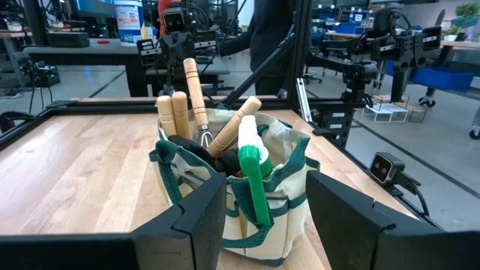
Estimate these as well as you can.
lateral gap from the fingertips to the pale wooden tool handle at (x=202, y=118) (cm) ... left: 6.3
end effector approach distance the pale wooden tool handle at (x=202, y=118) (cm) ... 21.4
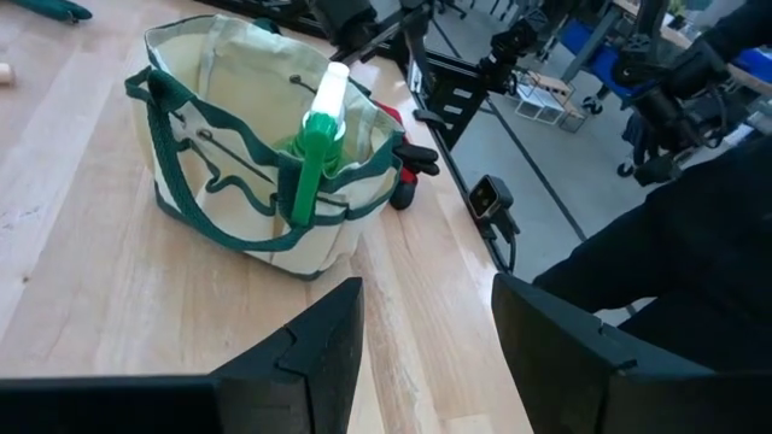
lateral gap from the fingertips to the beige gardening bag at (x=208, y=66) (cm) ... left: 16.3
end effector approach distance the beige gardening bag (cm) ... 25.2
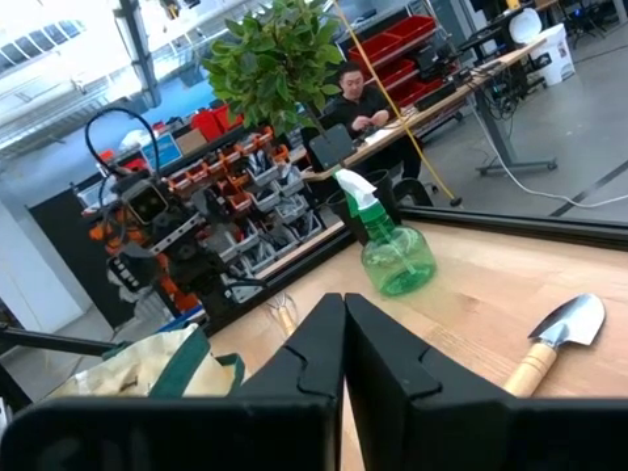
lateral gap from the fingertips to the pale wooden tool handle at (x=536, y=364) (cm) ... right: 16.2
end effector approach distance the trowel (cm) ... 18.8
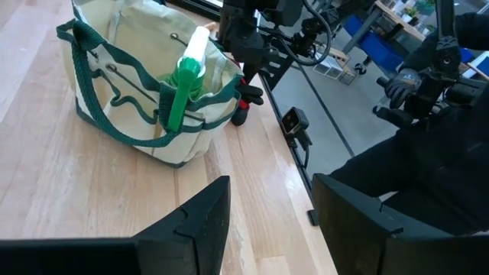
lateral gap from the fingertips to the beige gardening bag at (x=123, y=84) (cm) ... left: 13.1
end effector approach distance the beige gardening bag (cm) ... 14.8
